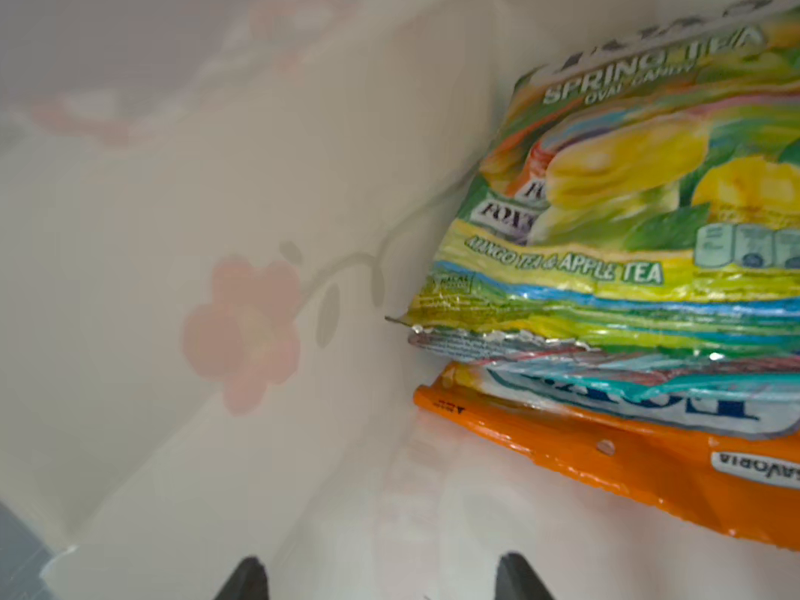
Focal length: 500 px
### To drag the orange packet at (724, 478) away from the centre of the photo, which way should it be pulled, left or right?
right

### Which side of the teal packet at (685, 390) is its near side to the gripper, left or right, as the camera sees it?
left

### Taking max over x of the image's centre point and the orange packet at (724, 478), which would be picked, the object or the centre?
the object

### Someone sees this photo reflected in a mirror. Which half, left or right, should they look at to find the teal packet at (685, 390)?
left

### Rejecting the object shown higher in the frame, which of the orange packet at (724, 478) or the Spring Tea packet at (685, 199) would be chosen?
the orange packet

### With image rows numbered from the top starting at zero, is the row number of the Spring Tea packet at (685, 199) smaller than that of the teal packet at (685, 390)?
yes

